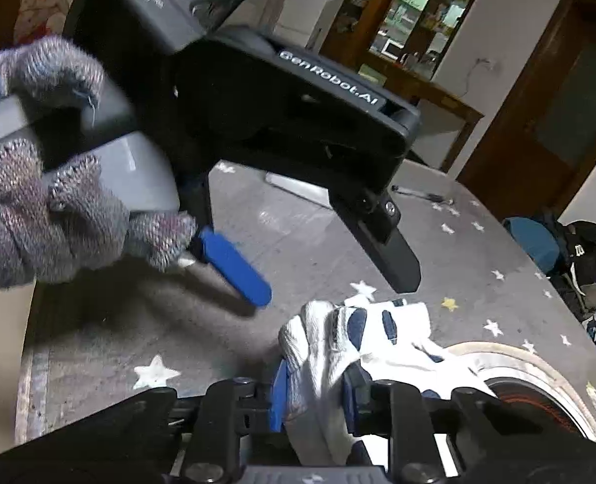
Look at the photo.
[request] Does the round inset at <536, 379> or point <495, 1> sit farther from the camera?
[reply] point <495, 1>
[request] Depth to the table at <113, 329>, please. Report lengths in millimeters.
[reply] approximately 198 millimeters
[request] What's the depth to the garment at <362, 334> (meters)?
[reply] approximately 0.152 meters
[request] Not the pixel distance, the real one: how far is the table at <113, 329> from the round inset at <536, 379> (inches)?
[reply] approximately 15.6 inches
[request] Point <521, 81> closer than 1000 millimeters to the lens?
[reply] no
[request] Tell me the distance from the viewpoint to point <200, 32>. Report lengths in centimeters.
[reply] approximately 11.0 centimeters
